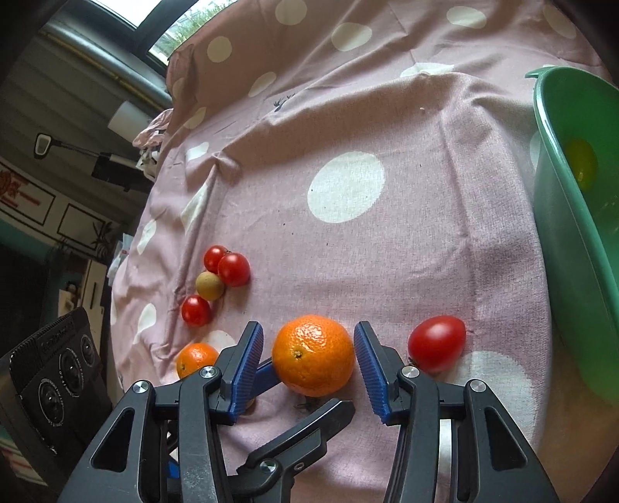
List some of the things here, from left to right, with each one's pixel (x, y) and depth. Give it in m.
1. red tomato: [196, 312], 0.201 m
2. small brown round fruit: [209, 286], 0.200 m
3. red tomato: [211, 258], 0.208 m
4. red tomato: [233, 269], 0.191 m
5. red tomato: [435, 345], 0.095 m

